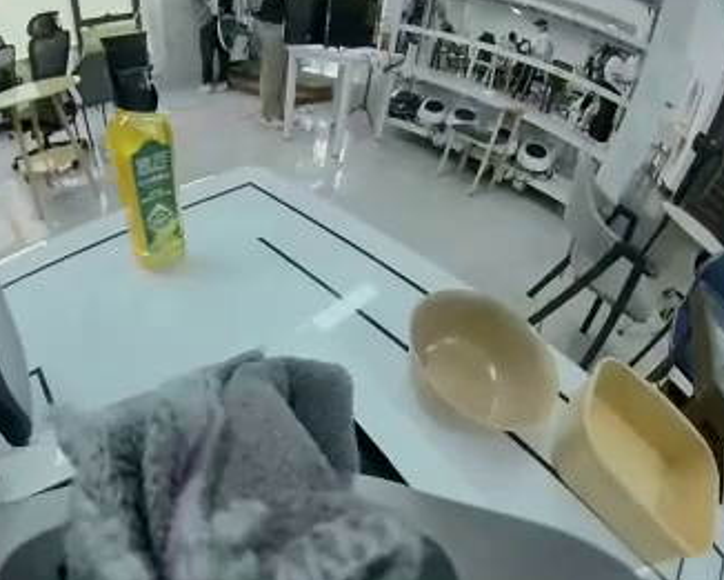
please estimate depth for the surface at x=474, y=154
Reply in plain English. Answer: Measured from the camera, the surface at x=474, y=154 is 2.95 m away.
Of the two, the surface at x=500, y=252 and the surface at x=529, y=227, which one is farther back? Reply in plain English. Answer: Given the surface at x=500, y=252 and the surface at x=529, y=227, the farther one from the lens is the surface at x=529, y=227.
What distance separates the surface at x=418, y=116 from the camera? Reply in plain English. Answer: The z-distance from the camera to the surface at x=418, y=116 is 3.21 m.
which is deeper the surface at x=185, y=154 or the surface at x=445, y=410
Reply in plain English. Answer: Of the two, the surface at x=185, y=154 and the surface at x=445, y=410, the farther is the surface at x=185, y=154.
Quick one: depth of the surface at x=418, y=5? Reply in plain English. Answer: The surface at x=418, y=5 has a depth from the camera of 2.88 m.
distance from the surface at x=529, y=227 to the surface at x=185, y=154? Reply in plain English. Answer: Taking depth into account, the surface at x=529, y=227 and the surface at x=185, y=154 are 2.69 m apart.
